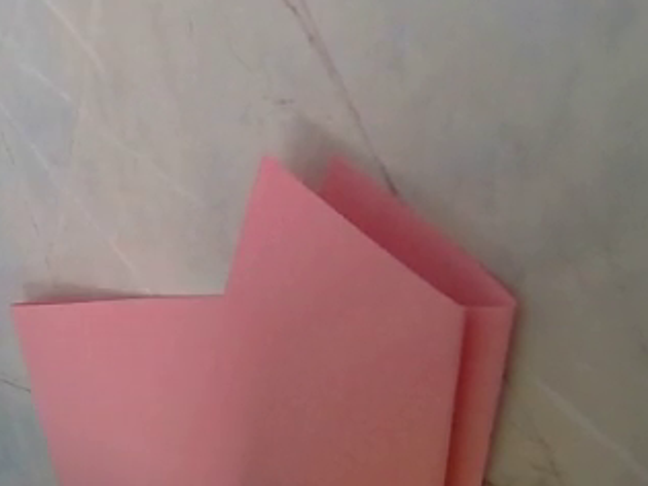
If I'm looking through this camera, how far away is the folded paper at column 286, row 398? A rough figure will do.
It's roughly 79mm from the lens.
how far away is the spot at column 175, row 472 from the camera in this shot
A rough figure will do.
That's 94mm.
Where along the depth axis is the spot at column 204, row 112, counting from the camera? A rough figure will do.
79mm.
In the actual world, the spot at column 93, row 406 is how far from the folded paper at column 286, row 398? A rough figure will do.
I get 36mm.
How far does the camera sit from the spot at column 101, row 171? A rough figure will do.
92mm, roughly.
